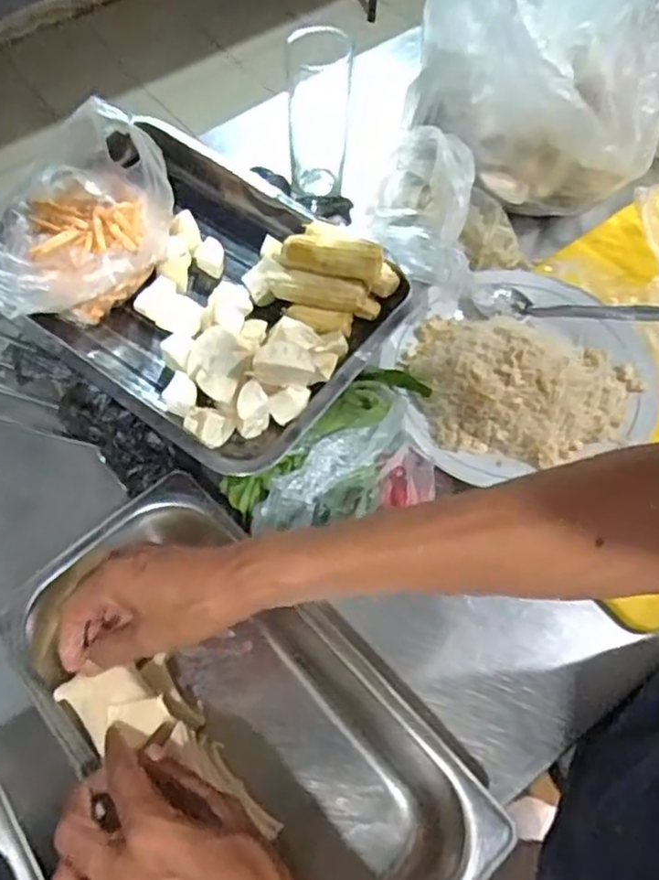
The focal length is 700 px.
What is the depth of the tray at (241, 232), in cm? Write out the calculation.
Opposite edges: (131, 118), (405, 315)
True size ≈ 28.4 cm
Apparent size = √((405 - 131)² + (315 - 118)²) = 337 px
Depth = focal length · true size / apparent size = 700 · 28.4 / 337 = 59.0 cm
